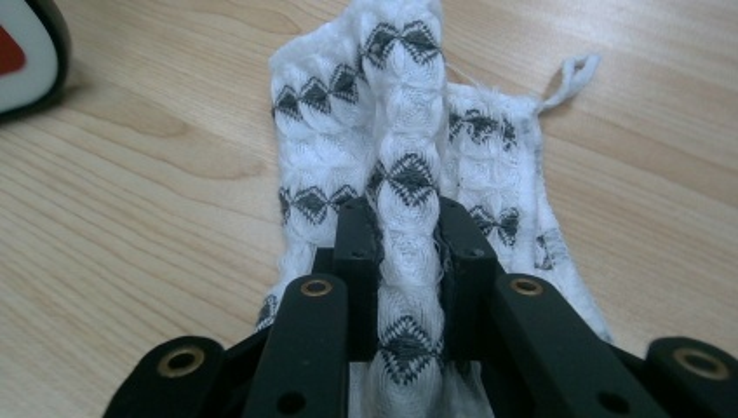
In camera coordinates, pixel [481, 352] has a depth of 7.5 cm.
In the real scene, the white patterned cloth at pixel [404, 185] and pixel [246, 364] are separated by 4.6 cm, point to point.
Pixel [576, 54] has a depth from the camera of 14.1 cm.
